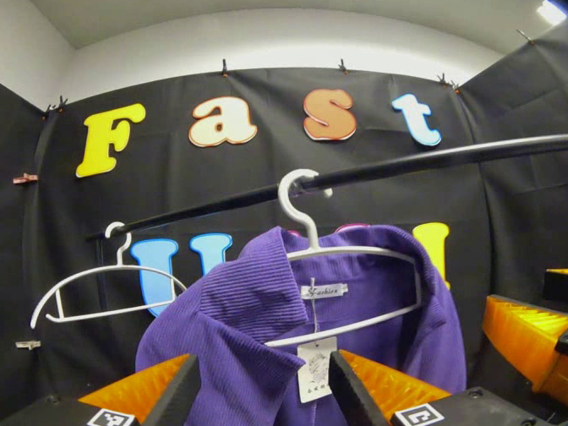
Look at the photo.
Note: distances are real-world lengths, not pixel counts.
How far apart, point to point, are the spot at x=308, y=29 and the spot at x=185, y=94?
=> 111.3 centimetres
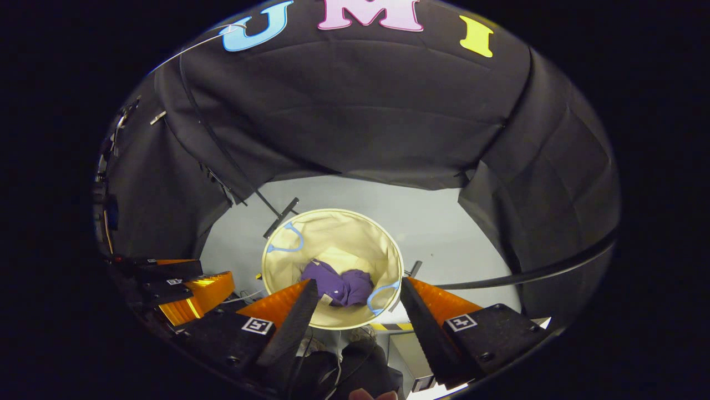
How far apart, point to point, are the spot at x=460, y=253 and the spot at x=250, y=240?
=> 119.2 centimetres
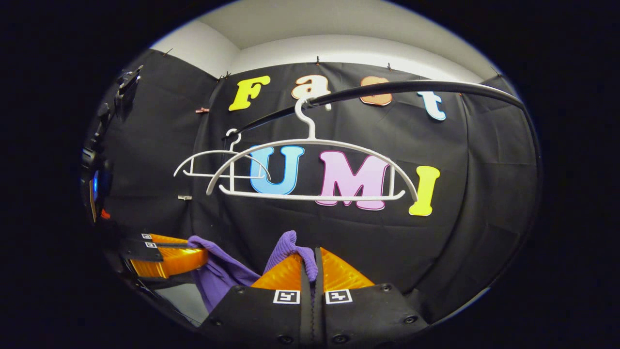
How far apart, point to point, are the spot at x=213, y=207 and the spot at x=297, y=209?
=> 57.1 centimetres
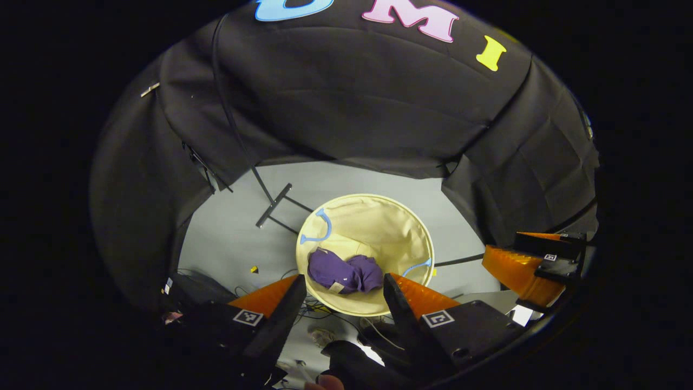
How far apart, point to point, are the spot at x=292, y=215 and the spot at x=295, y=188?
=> 17.0 centimetres
